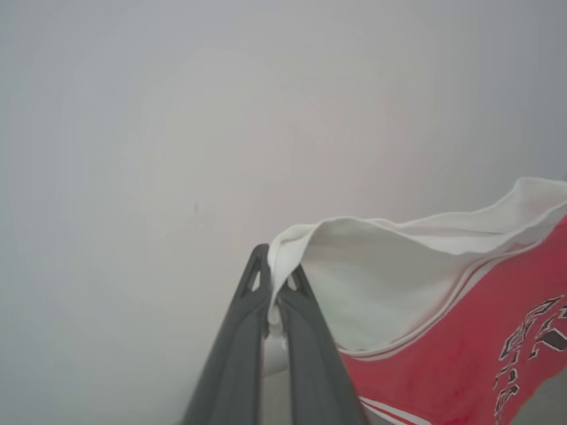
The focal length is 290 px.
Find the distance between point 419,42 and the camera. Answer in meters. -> 0.324 meters.
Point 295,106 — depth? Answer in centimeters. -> 32.9 centimeters.
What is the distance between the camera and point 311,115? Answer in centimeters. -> 34.0 centimeters.
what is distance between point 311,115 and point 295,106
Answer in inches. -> 0.9 inches.
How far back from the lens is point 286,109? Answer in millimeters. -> 330 millimeters.
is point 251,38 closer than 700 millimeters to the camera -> Yes.
